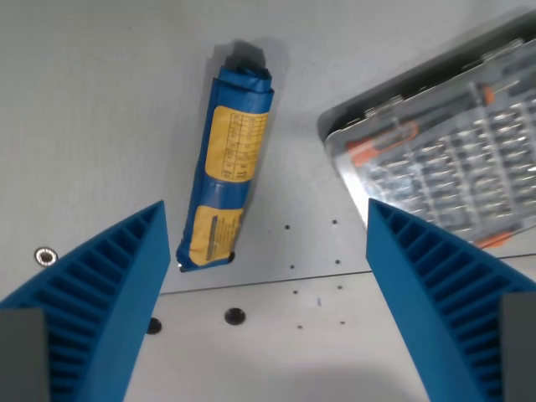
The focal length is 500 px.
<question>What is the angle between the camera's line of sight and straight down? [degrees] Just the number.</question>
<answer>26</answer>
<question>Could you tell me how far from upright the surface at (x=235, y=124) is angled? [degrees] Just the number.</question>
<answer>87</answer>
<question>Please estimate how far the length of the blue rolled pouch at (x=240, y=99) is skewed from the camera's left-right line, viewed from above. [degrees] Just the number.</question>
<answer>75</answer>
